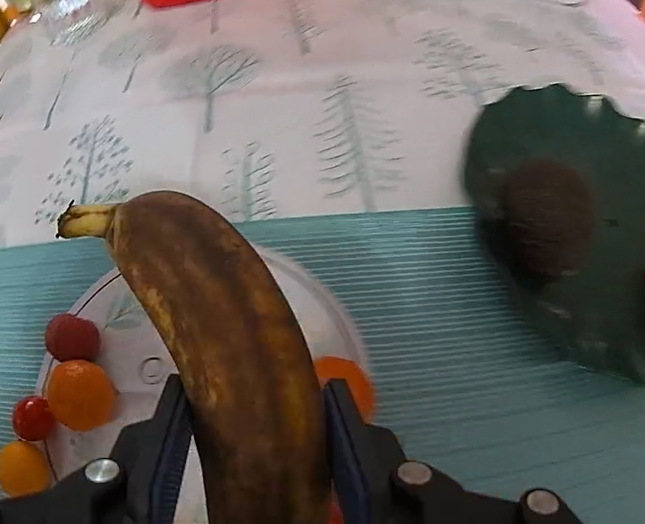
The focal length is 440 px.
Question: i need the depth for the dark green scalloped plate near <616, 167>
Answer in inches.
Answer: 11.5 inches

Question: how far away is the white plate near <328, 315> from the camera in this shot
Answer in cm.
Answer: 25.2 centimetres

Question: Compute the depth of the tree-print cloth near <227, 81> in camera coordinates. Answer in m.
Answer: 0.354 metres

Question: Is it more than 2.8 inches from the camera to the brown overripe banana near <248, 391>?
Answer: yes

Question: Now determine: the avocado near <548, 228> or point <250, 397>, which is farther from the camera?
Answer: the avocado near <548, 228>

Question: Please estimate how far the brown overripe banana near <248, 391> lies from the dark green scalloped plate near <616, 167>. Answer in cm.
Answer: 33.8 centimetres

